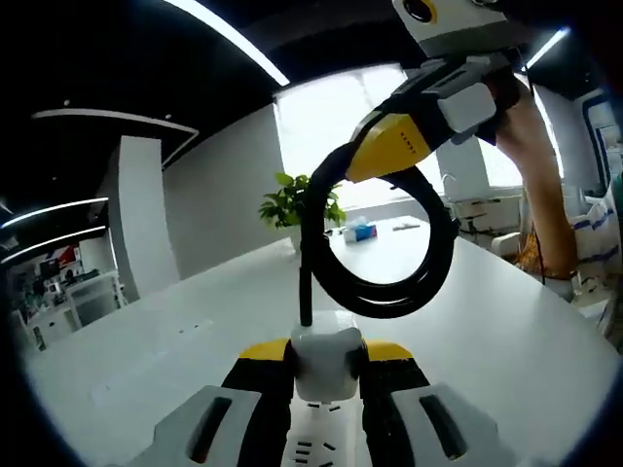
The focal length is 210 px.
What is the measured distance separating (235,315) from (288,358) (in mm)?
317

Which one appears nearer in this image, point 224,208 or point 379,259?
point 379,259

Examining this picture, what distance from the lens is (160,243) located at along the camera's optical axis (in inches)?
81.09

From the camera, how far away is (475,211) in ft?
5.458

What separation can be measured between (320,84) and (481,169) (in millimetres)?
2146

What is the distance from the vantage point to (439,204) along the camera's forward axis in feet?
0.377

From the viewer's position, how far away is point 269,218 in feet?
3.125

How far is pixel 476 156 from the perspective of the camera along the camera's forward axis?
64.46 inches

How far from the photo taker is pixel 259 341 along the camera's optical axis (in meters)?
0.256

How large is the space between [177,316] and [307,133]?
7.595 feet

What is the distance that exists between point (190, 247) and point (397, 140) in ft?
11.185

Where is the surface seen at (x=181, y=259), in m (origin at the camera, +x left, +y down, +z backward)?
(2.325, 0.254, -2.866)

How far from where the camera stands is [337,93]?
195.5 centimetres

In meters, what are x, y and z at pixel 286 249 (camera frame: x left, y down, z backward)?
(0.188, 0.031, -1.133)

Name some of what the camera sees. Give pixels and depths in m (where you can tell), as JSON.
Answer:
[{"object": "large white desk", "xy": [175, 341], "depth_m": 0.264}, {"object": "potted plant", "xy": [297, 204]}, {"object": "black cable", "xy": [389, 282]}, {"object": "white power strip", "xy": [326, 443]}, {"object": "small blue box", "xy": [362, 232], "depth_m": 0.950}]

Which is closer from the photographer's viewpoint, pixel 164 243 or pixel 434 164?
pixel 434 164

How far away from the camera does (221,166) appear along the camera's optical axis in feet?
8.050

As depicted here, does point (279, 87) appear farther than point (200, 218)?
No
